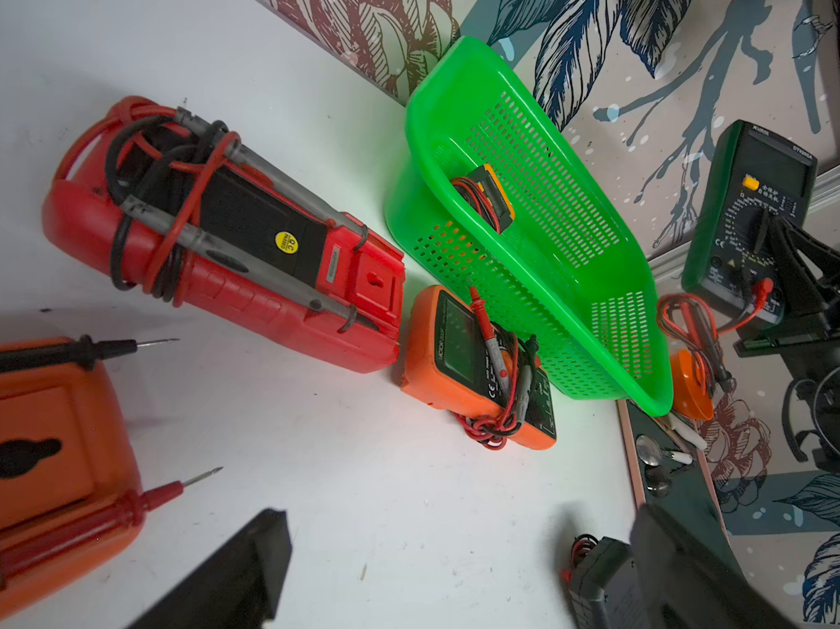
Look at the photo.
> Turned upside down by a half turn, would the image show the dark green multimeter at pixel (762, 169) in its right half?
No
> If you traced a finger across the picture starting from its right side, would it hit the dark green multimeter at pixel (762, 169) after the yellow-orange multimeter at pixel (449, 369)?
No
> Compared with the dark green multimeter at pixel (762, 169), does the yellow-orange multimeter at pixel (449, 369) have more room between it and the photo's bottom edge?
No
